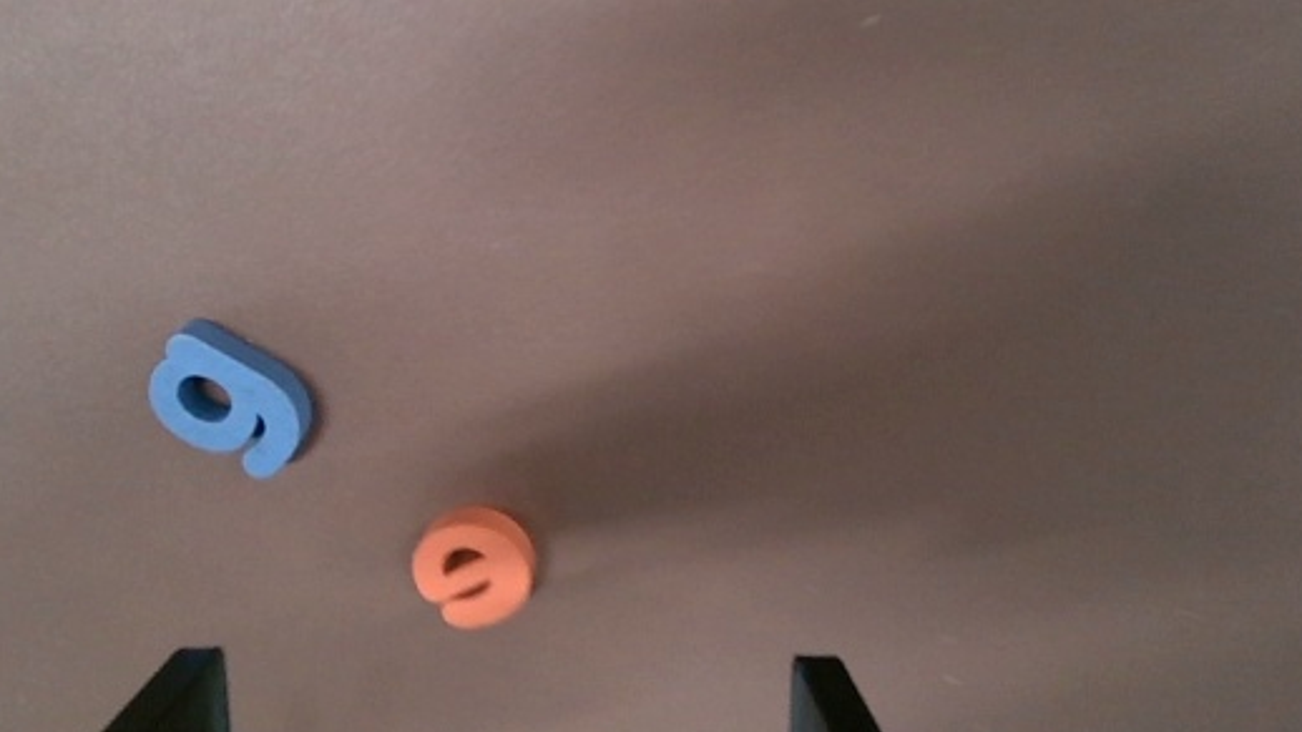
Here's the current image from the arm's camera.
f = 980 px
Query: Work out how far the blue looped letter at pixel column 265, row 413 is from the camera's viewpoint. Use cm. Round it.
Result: Seen from the camera, the blue looped letter at pixel column 265, row 413 lies at a depth of 20 cm.
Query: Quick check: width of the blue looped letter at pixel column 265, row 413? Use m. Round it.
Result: For the blue looped letter at pixel column 265, row 413, the width is 0.03 m.
